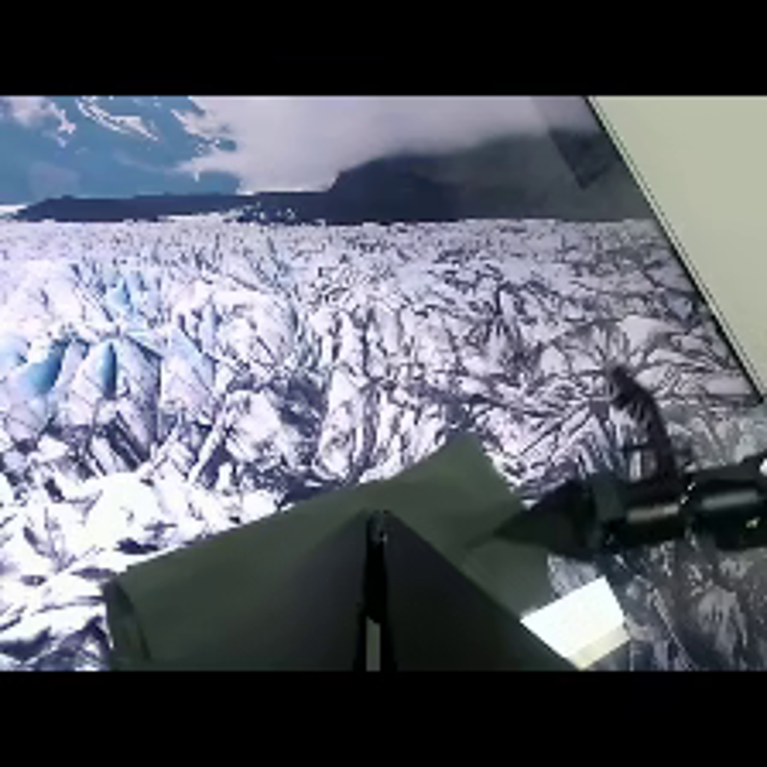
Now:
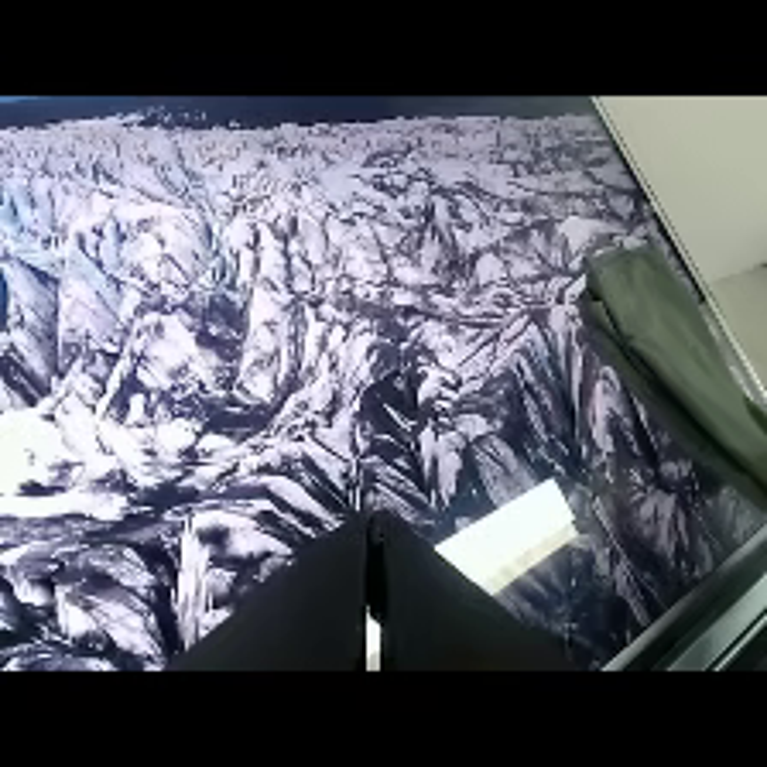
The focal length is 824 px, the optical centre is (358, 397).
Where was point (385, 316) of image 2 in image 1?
[453, 402]
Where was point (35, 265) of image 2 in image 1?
[142, 342]
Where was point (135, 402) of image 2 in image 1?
[223, 471]
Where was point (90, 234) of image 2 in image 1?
[190, 316]
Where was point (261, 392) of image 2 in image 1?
[337, 467]
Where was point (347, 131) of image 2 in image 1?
[422, 230]
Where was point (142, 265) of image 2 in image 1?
[234, 346]
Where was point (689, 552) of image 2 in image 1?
[748, 652]
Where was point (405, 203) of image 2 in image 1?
[474, 298]
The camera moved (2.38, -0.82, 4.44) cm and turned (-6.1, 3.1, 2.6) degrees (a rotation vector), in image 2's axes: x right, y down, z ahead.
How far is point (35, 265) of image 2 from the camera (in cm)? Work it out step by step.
Match in image 1: (142, 342)
Lens distortion: small
With the camera's turn undone = (142, 342) rotated by (6.1, -3.1, -2.6) degrees = (86, 263)
Shift in x = 86 - 35 = 51 px
Pixels from centre = 86 - 358 = -272 px
Depth = (focal length * move right - pixels from centre * move ahead) / shift = (824 * 2.38 - (-272) * 4.44) / 51 = (1961.12 - (-1207.68)) / 51 = 3168.8 / 51 = 62.1 cm
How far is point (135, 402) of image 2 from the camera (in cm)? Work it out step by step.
Match in image 1: (223, 471)
Lens distortion: small
With the camera's turn undone = (223, 471) rotated by (6.1, -3.1, -2.6) degrees = (179, 390)
Shift in x = 179 - 135 = 44 px
Pixels from centre = 179 - 358 = -179 px
Depth = (focal length * move right - pixels from centre * move ahead) / shift = (824 * 2.38 - (-179) * 4.44) / 44 = (1961.12 - (-794.76)) / 44 = 2755.88 / 44 = 62.6 cm
